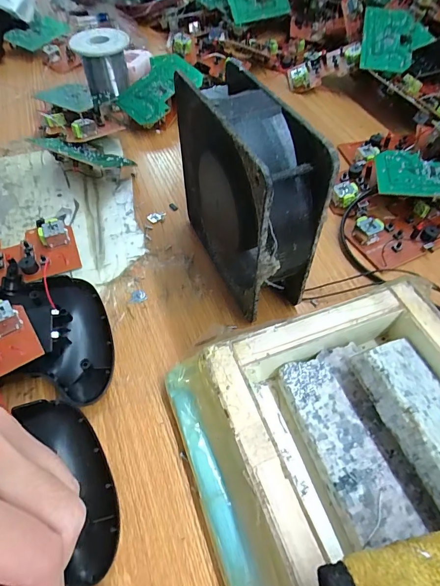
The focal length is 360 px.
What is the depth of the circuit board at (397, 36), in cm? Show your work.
Endpoints: (361, 40), (435, 40)
Real span ≈ 8.4 cm
Span in the image = 435 - 361 = 74 px
Distance = focal length · real span / span in the image = 360 · 8.4 / 74 = 40.9 cm
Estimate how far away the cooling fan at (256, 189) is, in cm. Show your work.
Endpoints: (227, 63), (254, 319)
Real span ≈ 16.9 cm
Span in the image = √((254 - 227)² + (319 - 63)²) = 257 px
Distance = focal length · real span / span in the image = 360 · 16.9 / 257 = 23.7 cm
